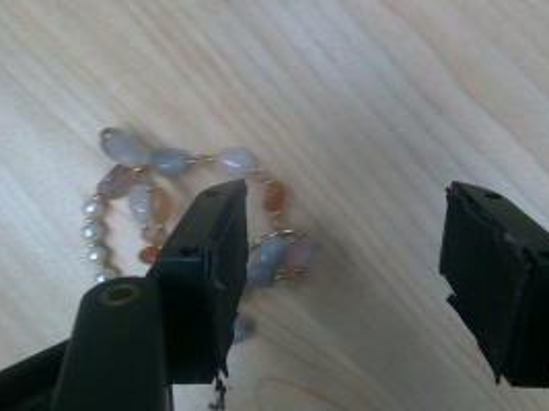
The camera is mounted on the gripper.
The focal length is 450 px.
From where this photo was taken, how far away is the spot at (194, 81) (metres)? ~0.142 metres
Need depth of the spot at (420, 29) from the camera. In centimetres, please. ~14.5 centimetres
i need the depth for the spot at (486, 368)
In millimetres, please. ~136 millimetres
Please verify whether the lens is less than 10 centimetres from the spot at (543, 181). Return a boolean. false
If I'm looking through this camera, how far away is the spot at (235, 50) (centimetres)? ~14.3 centimetres
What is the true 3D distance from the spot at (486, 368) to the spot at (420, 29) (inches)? ~4.4 inches
